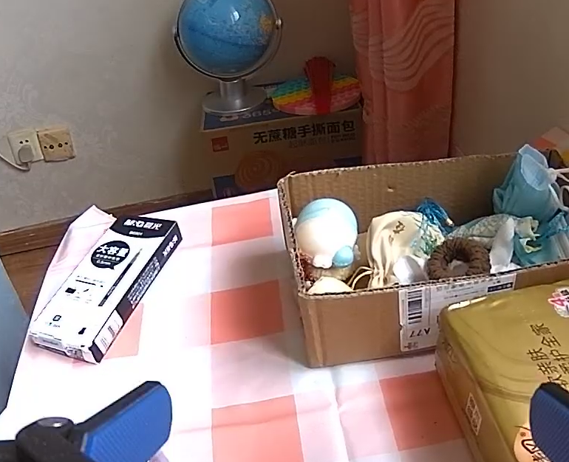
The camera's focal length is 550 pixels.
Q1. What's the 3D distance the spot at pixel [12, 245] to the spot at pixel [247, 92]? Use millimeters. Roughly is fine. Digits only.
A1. 818

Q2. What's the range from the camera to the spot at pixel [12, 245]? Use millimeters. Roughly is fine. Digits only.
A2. 1455

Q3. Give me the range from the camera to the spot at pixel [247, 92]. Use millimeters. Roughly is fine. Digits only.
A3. 1215

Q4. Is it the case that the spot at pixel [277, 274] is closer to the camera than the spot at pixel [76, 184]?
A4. yes

